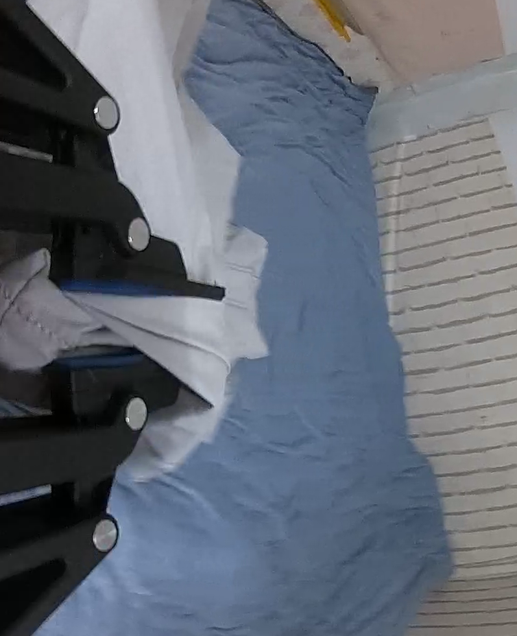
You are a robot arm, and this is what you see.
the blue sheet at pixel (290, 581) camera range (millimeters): 627
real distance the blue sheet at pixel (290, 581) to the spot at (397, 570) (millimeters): 467
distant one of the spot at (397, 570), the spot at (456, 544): spot at (456, 544)
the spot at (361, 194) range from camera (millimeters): 1421
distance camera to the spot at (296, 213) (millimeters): 964
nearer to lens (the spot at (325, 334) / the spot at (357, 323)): spot at (325, 334)
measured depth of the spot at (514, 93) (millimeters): 1235
